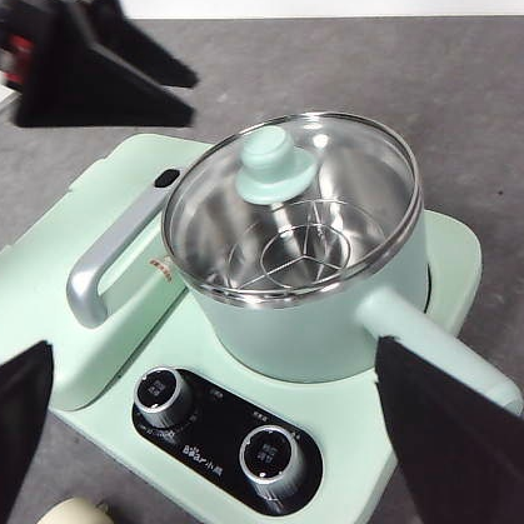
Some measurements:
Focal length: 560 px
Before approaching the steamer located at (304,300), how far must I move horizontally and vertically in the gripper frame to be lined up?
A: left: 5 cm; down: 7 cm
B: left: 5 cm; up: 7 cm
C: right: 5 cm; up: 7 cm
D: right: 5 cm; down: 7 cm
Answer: D
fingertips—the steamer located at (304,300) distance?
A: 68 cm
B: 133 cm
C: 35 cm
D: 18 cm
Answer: D
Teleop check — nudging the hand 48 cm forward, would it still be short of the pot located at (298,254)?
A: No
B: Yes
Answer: A
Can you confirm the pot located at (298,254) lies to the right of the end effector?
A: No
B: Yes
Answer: B
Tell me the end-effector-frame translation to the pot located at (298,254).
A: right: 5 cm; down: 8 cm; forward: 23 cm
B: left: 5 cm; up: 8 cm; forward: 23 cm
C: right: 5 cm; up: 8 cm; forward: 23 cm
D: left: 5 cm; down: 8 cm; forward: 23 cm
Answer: A
